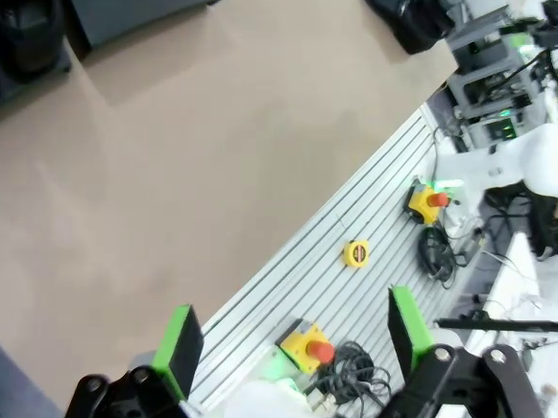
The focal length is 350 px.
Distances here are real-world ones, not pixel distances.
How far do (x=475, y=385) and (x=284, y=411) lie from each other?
50.2 cm

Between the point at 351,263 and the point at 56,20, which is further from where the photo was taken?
the point at 351,263

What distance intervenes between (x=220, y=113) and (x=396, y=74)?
443mm

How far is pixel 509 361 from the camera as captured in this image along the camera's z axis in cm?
8.1

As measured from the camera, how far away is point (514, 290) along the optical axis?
100.7 cm

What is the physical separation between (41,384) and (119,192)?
26.4 centimetres

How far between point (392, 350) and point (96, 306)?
71.5 centimetres

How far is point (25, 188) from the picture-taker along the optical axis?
0.33m

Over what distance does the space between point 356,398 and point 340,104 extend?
2.028ft

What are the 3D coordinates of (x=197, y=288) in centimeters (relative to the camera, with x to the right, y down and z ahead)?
(-10.6, 10.3, 43.7)

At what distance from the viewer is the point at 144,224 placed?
410 millimetres

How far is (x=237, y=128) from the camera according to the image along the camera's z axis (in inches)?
19.32

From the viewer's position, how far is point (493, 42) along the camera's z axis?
7.263 ft

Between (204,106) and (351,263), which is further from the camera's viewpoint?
(351,263)

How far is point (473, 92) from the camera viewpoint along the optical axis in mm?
2435

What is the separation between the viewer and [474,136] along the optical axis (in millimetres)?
2559

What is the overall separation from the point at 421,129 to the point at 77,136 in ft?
2.92

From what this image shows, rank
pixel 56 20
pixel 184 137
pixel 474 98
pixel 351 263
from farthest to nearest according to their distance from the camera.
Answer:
pixel 474 98 → pixel 351 263 → pixel 184 137 → pixel 56 20

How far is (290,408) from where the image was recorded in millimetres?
507

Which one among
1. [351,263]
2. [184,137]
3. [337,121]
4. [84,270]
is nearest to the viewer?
[84,270]

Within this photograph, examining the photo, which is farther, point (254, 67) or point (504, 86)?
point (504, 86)

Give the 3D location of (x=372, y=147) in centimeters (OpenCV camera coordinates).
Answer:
(17.5, -11.7, 63.5)

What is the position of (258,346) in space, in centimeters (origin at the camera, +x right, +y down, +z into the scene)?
(-3.9, 26.0, 62.4)
